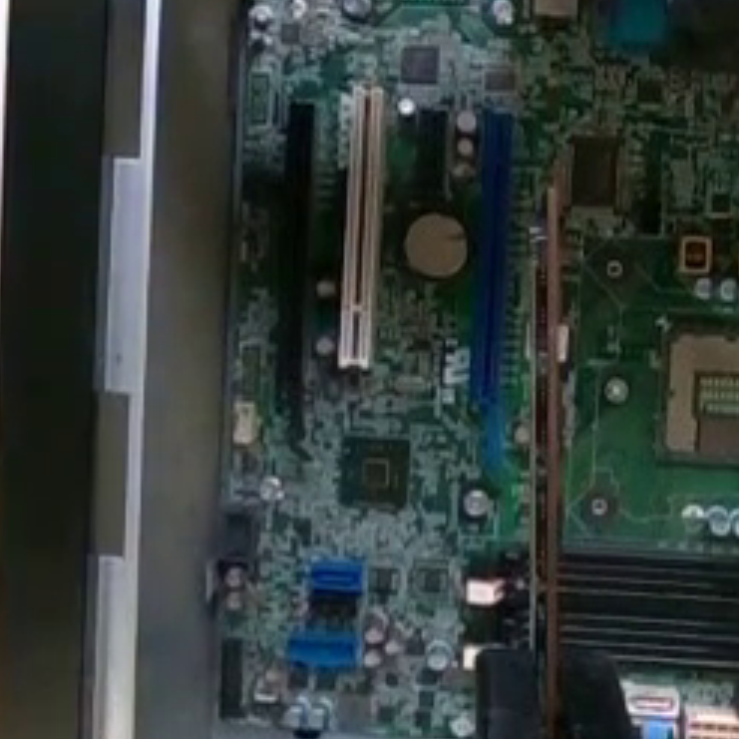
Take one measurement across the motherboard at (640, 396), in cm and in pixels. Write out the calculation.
Physical span ≈ 20.3 cm
Endpoints: (625, 682), (661, 25)
Span in the image = sqrt((661 - 625)^2 + (682 - 25)^2) = 658 px
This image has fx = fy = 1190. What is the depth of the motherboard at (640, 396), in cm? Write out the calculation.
Distance = focal length * physical span / span in the image = 1190 * 20.3 / 658 = 36.7 cm
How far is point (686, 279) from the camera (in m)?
0.368
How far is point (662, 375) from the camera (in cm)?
36.9
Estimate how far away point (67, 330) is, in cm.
22.2
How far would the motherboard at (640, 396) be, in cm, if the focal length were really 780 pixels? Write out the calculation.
Distance = focal length * physical span / span in the image = 780 * 20.3 / 658 = 24.1 cm
